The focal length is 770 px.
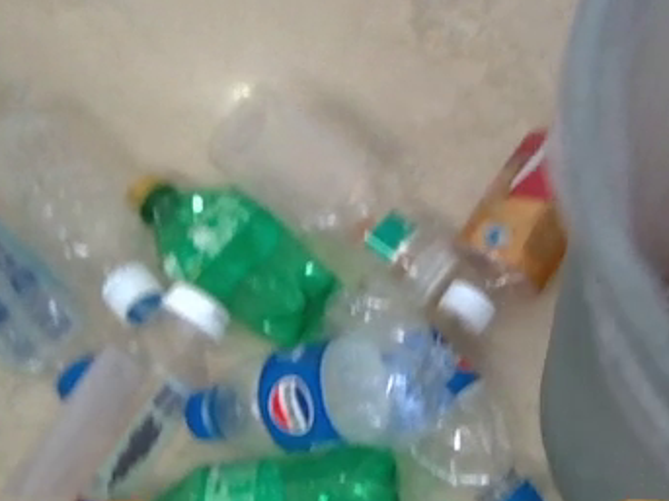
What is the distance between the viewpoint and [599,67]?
19.1cm

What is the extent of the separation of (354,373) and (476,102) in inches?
10.07

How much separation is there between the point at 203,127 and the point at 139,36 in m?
0.11

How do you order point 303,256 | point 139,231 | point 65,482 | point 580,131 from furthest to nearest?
point 139,231 > point 303,256 > point 65,482 > point 580,131

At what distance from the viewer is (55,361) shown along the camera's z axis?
0.46 meters

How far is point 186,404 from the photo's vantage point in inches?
17.29

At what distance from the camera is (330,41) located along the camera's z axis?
0.57m

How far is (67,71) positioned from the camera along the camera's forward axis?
1.953 ft

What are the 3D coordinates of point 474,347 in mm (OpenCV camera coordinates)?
(83, 57, 449)

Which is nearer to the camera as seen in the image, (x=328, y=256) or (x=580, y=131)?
(x=580, y=131)

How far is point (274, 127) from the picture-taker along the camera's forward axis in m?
0.47

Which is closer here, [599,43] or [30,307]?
[599,43]

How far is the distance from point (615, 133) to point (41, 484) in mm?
330

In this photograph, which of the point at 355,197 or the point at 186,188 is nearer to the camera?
the point at 355,197

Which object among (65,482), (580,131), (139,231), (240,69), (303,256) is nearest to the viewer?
(580,131)

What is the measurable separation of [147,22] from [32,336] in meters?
0.28

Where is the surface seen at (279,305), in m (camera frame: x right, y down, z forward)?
(-0.030, 0.031, 0.436)

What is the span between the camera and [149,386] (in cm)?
41.7

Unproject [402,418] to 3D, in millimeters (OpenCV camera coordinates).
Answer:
(33, 81, 369)

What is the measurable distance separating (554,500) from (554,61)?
305mm

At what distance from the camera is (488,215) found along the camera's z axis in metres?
0.44

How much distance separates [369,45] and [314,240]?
0.611 feet

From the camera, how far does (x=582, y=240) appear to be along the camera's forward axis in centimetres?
17.5
